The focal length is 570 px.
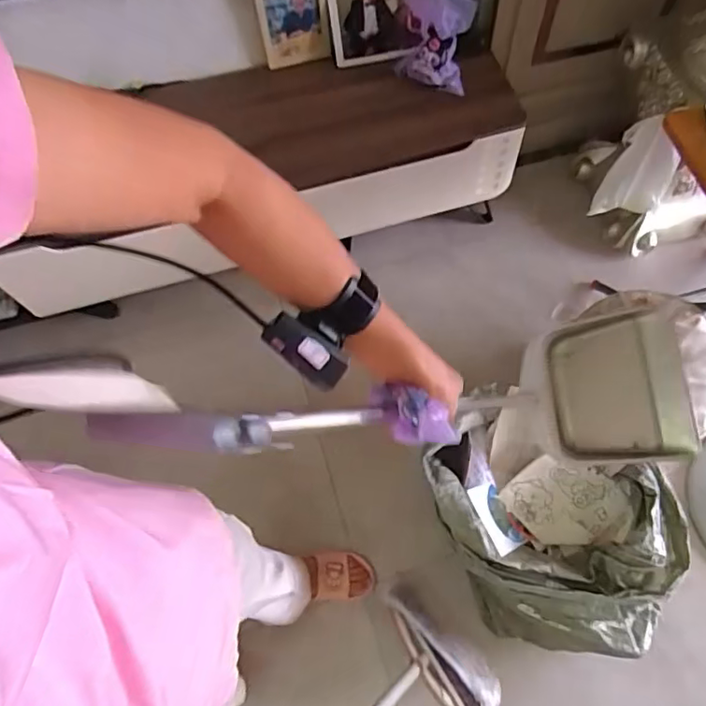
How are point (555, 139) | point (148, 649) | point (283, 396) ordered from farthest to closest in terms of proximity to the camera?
point (555, 139) → point (283, 396) → point (148, 649)

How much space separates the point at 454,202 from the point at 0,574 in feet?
4.771

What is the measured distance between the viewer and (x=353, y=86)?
4.558 feet

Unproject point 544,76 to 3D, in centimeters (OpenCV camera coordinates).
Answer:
(58.5, -83.0, 166.3)

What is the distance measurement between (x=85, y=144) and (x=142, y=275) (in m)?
1.213

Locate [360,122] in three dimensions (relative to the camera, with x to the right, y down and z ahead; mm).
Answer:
(30, -546, 1373)

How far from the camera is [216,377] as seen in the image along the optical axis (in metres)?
1.585

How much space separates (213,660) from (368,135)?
1.188 meters

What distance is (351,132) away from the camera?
1386mm

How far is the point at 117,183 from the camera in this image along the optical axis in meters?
0.337

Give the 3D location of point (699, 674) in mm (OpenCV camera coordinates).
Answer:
(824, 759, 1252)

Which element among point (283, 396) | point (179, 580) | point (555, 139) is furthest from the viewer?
point (555, 139)

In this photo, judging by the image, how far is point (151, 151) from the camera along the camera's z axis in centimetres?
35.8

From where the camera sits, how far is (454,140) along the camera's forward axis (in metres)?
1.337

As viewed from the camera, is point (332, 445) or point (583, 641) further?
point (332, 445)

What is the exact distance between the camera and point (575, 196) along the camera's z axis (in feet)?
5.633

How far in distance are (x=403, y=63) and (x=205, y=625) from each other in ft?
4.269

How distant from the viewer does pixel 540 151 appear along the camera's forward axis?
6.169 ft

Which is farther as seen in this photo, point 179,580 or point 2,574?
point 179,580

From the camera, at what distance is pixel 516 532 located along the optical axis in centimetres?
111.3

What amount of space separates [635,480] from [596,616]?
266 millimetres

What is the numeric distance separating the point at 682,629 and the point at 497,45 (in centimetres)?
175.0

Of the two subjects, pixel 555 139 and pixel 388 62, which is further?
pixel 555 139
